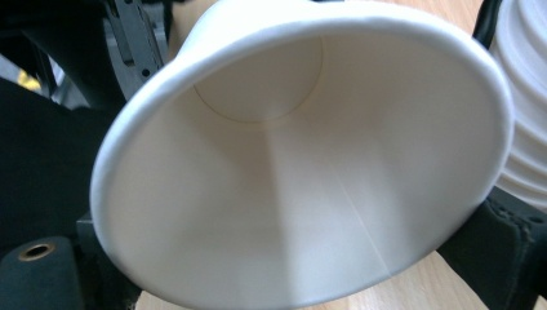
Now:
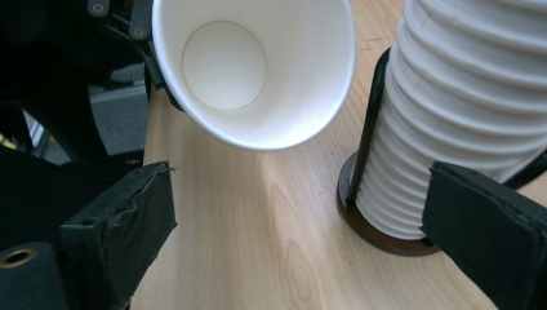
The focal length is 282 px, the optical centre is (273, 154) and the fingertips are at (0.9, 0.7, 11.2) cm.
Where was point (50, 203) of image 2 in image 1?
[56, 150]
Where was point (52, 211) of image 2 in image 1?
[55, 159]
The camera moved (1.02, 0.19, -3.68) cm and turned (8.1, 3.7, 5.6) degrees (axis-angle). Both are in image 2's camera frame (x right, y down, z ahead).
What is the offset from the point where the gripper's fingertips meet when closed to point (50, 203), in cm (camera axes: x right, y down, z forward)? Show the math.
Match in image 1: (56, 150)
Lens distortion: small
Without the rotation = (56, 150) rotated by (-8.1, -3.7, -5.6) degrees = (25, 215)
Disparity in x = 25 − 50 = -25 px
Pixels from centre = 25 − 273 = -248 px
Depth = (focal length × move right − pixels from centre × move ahead) / disparity = (282 × 1.02 − (-248) × (-3.68)) / (-25) = (287.64 − 912.64) / (-25) = -625 / (-25) = 25.0 cm
Right of the camera ≈ -20.0 cm
Down from the camera ≈ 4.4 cm
From the fingertips = (right, down, depth) − fingertips = (-20.0, 4.4, 25.0) − (0.9, 0.7, 11.2) = (-20.9, 3.7, 13.8) cm
Between the fingers? no
